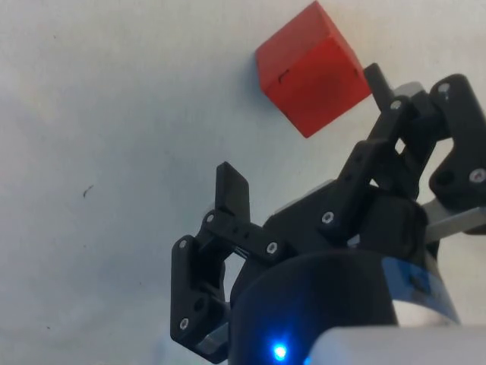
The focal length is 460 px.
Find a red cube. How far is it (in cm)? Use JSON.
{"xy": [310, 68], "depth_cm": 26.2}
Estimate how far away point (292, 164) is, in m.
0.372
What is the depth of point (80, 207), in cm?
39.4
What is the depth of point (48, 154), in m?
0.356
